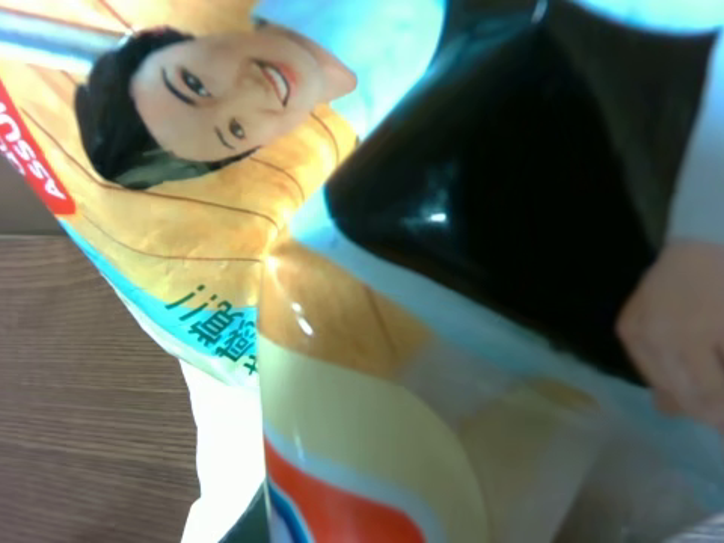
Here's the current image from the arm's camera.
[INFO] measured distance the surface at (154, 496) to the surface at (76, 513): 6cm
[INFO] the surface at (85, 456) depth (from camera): 32cm
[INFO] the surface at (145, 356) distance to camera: 33cm
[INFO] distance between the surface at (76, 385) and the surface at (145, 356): 6cm
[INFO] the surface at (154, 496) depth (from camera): 29cm
